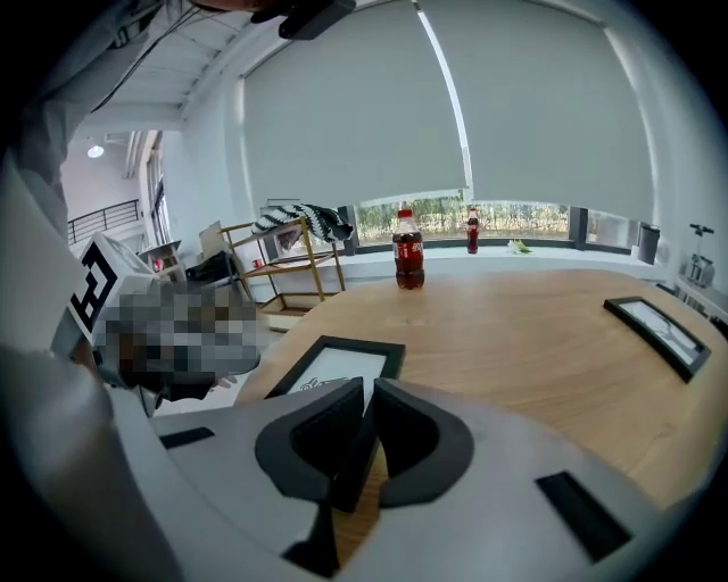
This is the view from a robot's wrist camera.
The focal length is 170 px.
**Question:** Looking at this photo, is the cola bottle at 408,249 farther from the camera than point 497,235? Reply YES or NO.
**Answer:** NO.

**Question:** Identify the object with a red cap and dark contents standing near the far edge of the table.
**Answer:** It is a bottle of cola.

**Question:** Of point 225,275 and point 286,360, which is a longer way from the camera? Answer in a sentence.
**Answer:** Point 225,275 is further.

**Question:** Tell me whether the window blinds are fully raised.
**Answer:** No, they're mostly lowered.

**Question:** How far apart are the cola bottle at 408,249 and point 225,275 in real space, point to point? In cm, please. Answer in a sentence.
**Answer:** My estimate is 169.4 cm.

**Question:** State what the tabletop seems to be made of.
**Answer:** Light-coloured wood.

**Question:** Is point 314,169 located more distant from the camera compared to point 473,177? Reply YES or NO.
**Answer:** YES.

